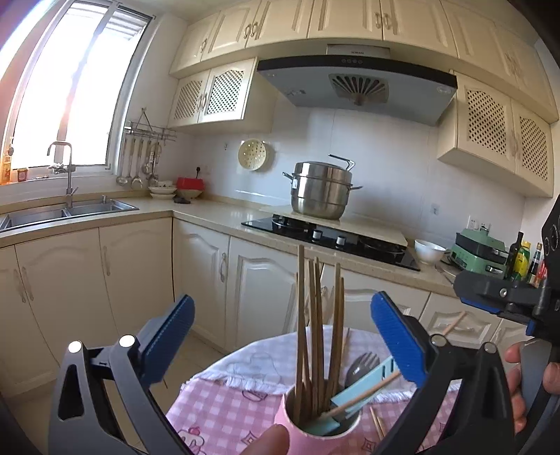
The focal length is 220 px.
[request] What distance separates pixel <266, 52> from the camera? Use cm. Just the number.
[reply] 90.3
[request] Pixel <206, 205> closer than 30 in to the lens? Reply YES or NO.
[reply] NO
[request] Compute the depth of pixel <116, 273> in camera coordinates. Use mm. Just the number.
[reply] 769
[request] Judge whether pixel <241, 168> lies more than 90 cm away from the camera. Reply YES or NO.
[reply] YES
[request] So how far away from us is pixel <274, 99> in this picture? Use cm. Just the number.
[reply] 126.8
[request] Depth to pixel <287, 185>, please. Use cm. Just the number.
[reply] 136.5
